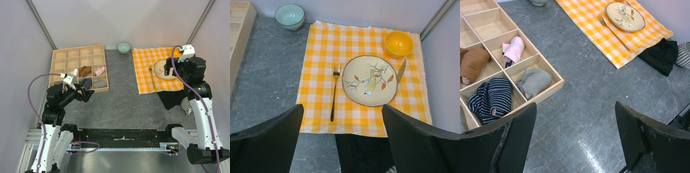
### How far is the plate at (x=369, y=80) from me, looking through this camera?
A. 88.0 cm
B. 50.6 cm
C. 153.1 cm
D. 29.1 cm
B

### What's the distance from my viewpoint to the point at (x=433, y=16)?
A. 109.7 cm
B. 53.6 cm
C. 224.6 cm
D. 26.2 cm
B

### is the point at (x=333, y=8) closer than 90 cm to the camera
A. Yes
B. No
A

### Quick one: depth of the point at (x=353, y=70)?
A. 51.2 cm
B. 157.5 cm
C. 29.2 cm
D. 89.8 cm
A

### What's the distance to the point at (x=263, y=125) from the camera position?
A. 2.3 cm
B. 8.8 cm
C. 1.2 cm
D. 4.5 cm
B

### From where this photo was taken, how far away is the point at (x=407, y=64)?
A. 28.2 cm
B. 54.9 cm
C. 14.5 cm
B

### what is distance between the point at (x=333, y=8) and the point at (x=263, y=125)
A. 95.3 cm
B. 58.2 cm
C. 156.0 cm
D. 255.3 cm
B

